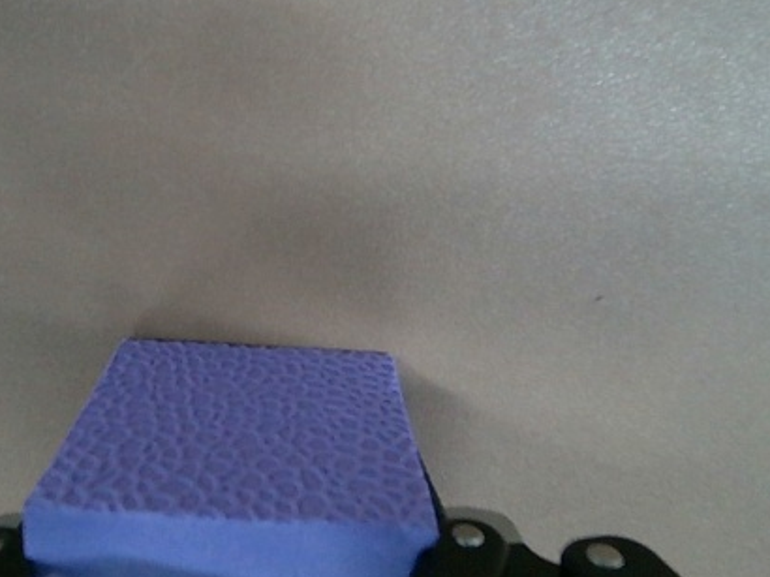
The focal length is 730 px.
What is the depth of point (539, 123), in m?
0.148
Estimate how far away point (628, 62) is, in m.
0.144
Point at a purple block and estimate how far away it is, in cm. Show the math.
Location: (258, 468)
Endpoints: (70, 433), (431, 504)
Span in the image = sqrt((431 - 70)**2 + (504 - 433)**2) = 368 px
Real span ~ 5.9 cm
Depth = focal length * real span / span in the image = 730 * 5.9 / 368 = 11.7 cm
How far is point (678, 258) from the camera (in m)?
0.151
